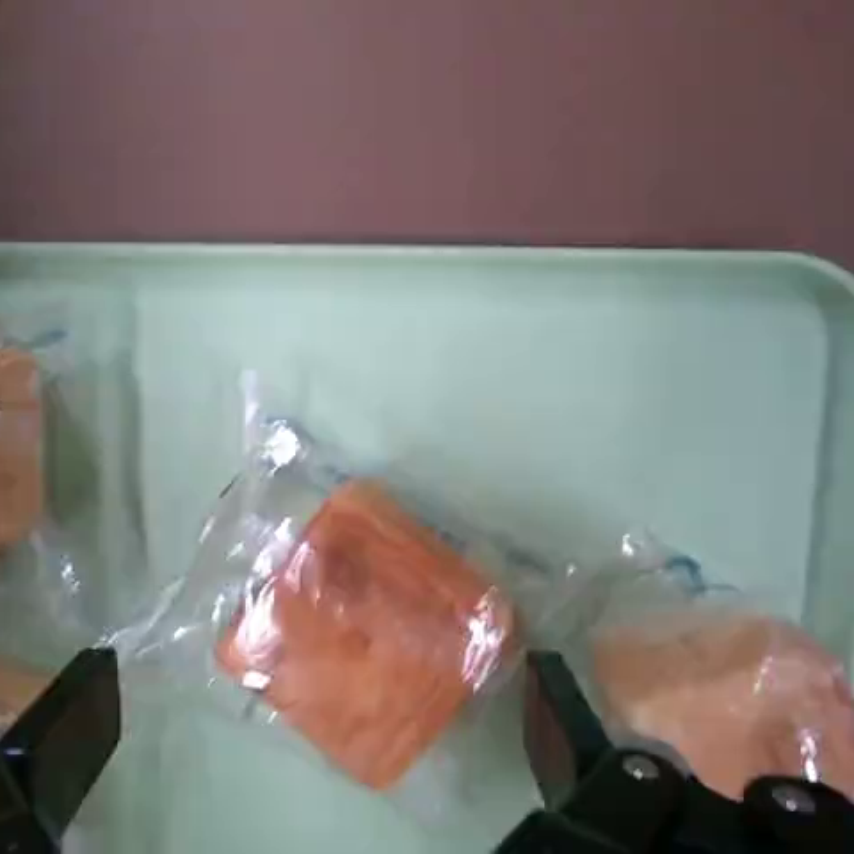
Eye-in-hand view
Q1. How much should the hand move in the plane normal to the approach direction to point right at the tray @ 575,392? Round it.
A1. 8 cm to the right, 6 cm up

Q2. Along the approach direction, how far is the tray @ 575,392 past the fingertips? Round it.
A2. 9 cm

